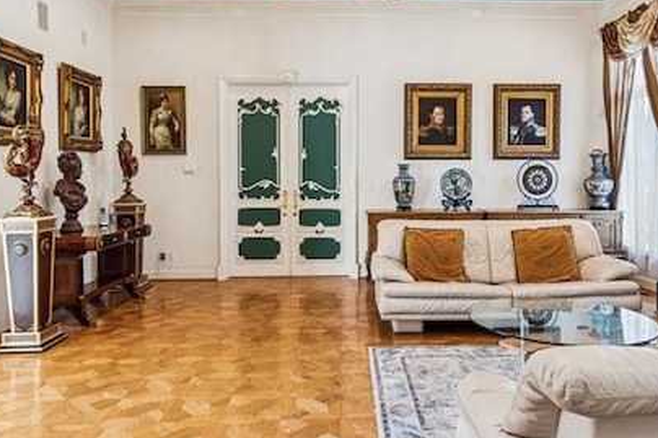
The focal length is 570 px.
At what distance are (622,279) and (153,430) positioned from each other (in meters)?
3.44

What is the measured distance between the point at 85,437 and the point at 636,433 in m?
2.58

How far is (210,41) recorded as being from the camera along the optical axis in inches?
265

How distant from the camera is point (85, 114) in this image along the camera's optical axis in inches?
244

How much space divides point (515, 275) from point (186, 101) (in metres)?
4.30

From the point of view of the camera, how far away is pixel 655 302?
17.0 ft

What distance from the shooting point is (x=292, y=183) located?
6852mm

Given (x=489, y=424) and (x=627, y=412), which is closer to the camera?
(x=627, y=412)

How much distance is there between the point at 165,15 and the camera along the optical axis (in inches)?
265

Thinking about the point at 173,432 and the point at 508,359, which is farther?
the point at 508,359

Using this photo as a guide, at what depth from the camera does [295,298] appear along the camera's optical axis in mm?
5798

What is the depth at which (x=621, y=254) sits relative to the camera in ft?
19.4

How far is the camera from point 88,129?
627 centimetres

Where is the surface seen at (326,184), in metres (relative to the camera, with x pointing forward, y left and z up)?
(6.82, 0.01, 0.42)

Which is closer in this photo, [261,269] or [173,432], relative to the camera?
[173,432]

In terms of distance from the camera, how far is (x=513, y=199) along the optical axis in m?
6.56

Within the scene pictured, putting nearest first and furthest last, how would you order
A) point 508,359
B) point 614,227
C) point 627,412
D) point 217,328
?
point 627,412
point 508,359
point 217,328
point 614,227

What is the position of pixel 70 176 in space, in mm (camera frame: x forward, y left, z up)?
(5487, 2342, 407)

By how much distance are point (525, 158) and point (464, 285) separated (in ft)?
9.20

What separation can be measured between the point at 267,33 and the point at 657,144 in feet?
14.7

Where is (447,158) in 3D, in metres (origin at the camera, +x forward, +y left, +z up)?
(6.59, -1.41, 0.72)

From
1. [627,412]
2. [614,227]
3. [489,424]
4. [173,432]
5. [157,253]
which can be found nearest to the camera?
[627,412]

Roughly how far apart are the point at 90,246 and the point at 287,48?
3.18 metres
